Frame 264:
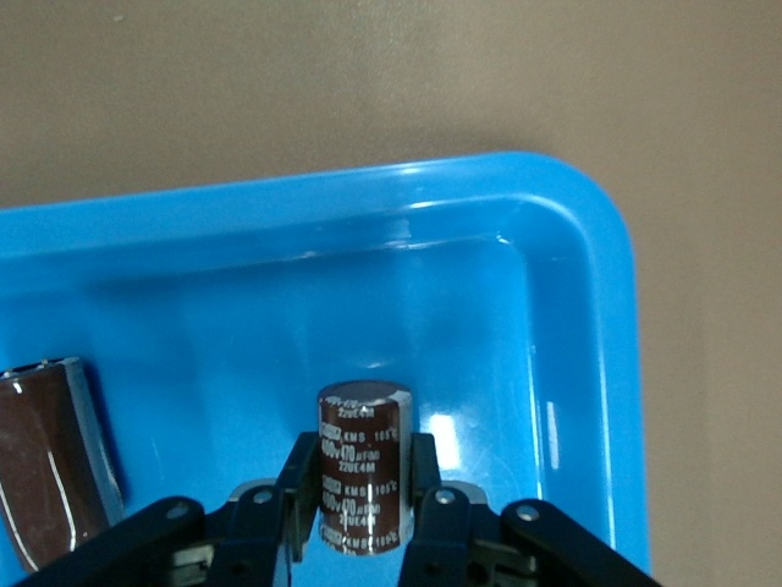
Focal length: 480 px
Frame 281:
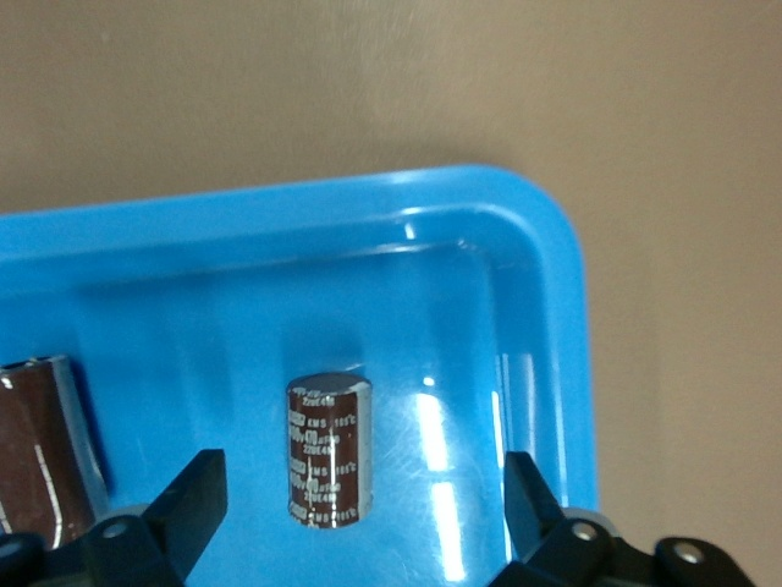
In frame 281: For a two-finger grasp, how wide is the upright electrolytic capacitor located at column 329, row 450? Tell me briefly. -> Best guess: 27 mm.
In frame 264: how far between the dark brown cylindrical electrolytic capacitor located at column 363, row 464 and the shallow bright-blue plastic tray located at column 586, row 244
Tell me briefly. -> Estimated: 91 mm.
